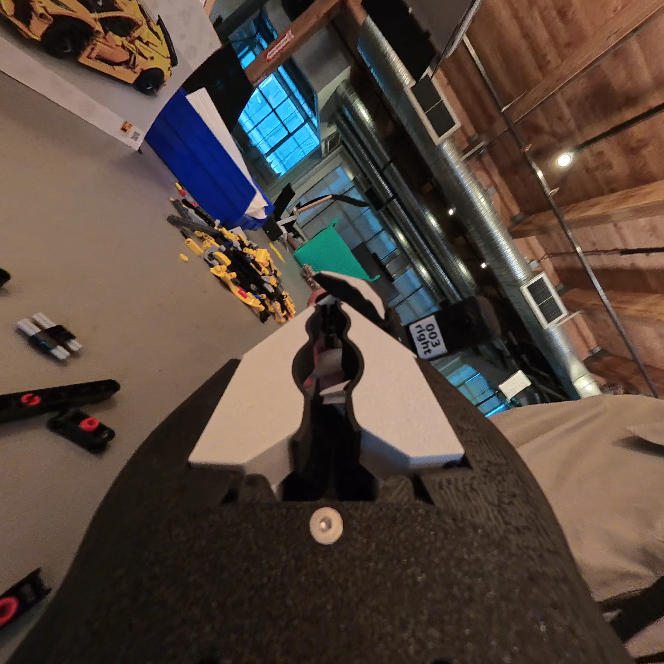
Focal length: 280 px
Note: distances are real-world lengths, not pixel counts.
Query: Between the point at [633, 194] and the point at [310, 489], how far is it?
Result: 3.79 meters
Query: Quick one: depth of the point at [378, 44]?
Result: 2.96 meters
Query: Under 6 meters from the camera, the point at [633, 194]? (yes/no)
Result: Yes
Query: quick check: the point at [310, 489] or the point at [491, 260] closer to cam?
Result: The point at [310, 489]
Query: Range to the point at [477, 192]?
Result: 3.37 meters
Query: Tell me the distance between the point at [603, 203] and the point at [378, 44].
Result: 2.84 meters
